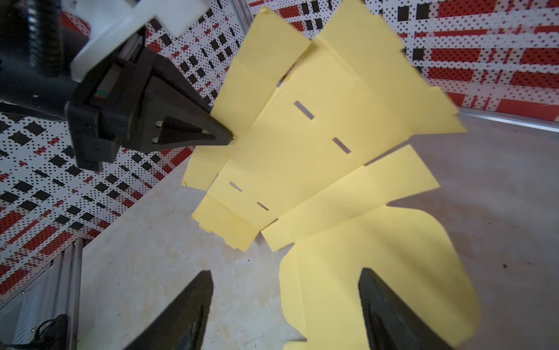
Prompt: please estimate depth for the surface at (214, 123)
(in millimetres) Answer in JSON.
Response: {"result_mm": 178}

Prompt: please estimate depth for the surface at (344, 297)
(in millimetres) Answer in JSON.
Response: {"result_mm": 199}

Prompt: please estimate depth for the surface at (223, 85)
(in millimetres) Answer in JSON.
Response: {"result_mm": 158}

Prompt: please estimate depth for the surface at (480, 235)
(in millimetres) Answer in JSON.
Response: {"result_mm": 232}

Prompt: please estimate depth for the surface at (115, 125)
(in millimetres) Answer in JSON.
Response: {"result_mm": 120}

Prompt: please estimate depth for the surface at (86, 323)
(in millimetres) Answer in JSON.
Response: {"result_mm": 359}

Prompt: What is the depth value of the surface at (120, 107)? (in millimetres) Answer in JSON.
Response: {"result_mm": 118}

